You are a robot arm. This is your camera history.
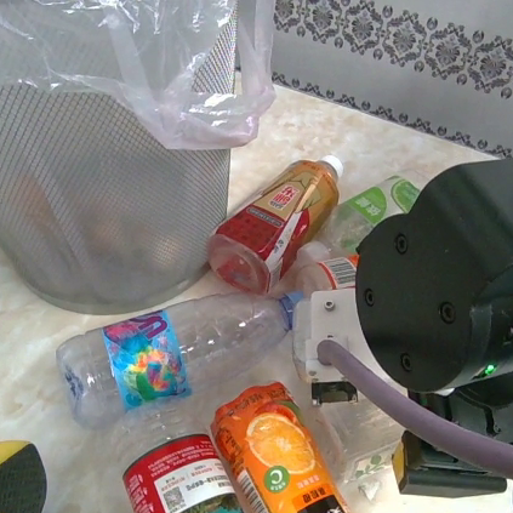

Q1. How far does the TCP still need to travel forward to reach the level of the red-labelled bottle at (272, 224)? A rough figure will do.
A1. Roughly 33cm ahead of the tips.

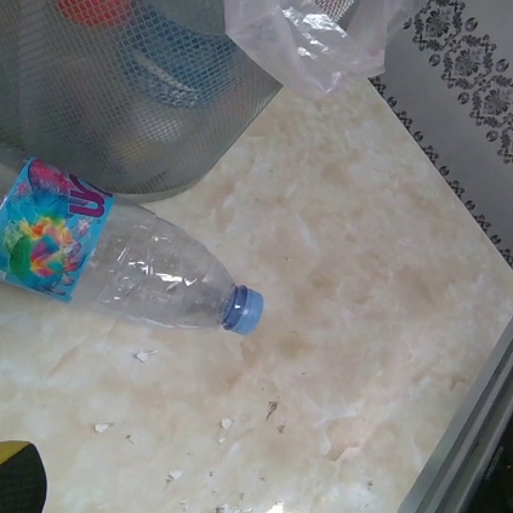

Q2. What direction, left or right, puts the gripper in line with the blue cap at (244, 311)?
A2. I'm going with left.

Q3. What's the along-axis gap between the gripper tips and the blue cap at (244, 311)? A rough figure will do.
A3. Looks like 21cm.

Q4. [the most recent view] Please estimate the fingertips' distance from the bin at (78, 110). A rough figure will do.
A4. 24cm from the fingertips.

